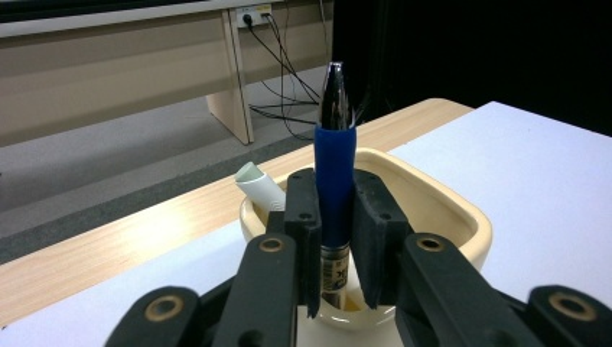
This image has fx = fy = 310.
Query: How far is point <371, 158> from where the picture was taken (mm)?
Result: About 166 millimetres.
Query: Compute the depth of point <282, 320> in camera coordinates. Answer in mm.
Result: About 50 millimetres.
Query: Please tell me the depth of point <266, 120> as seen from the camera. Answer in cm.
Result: About 202.9 centimetres.
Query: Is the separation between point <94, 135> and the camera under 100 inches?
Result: Yes.
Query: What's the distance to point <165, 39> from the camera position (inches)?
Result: About 51.1 inches.
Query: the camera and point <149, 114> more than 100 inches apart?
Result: No.
